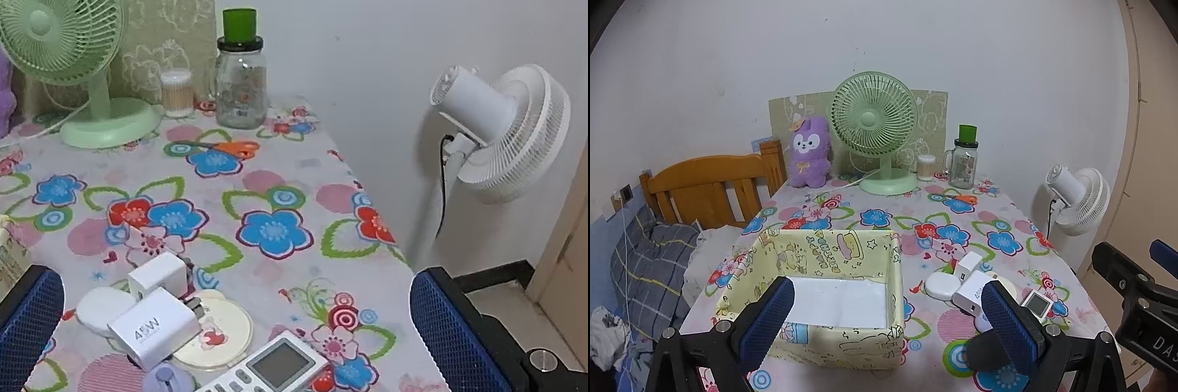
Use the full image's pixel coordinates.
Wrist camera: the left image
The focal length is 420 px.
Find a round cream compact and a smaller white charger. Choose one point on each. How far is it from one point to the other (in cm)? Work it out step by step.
Round cream compact: pixel (219, 338), depth: about 30.8 cm
Smaller white charger: pixel (159, 275), depth: about 33.4 cm
Offset across the image: about 6.8 cm
Depth offset = 33.4 - 30.8 = 2.6 cm
Straight-line distance = sqrt(offset across the image^2 + depth offset^2) = sqrt(6.8^2 + 2.6^2) = 7.3 cm
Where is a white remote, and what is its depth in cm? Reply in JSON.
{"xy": [260, 385], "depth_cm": 25.7}
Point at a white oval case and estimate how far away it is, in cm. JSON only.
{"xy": [98, 307], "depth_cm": 32.4}
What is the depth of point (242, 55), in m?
0.619
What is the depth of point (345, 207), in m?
0.476
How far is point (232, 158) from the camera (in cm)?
58.4
